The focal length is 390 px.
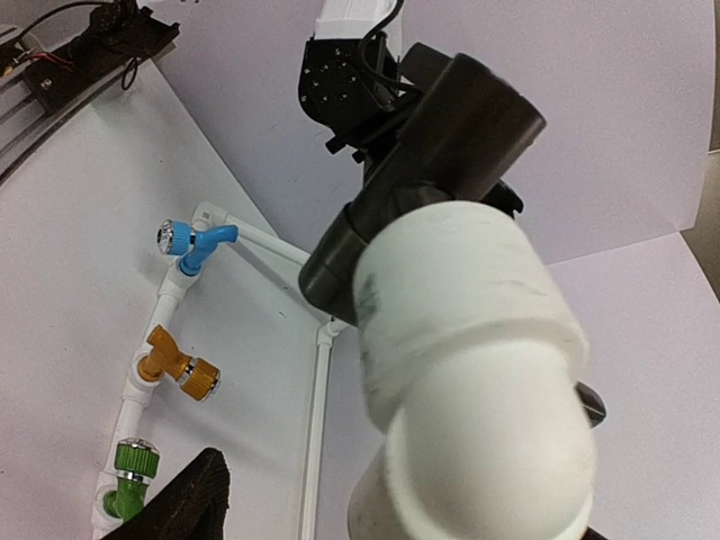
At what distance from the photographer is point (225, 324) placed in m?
0.589

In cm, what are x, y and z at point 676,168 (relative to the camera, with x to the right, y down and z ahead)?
(69.3, -21.9, 60.5)

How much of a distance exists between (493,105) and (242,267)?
0.633m

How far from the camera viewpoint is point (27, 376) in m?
0.274

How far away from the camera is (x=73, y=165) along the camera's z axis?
371mm

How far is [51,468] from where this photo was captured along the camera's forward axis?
265mm

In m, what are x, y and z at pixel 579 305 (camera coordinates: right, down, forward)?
(0.501, 0.076, 0.749)

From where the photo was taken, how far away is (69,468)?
0.283 metres

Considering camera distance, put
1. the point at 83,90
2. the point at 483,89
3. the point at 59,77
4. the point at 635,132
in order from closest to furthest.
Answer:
1. the point at 483,89
2. the point at 59,77
3. the point at 83,90
4. the point at 635,132

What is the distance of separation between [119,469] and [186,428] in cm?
21.3

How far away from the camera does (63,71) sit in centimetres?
33.7

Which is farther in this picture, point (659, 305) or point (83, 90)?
point (659, 305)

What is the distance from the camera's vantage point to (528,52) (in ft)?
1.678

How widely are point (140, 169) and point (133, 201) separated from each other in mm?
54

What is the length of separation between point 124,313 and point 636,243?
103.9 centimetres

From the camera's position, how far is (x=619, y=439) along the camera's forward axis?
53.8cm

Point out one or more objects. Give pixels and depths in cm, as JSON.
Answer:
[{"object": "fitting", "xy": [473, 372], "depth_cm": 4.3}]

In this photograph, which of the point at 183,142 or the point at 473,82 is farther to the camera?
the point at 183,142
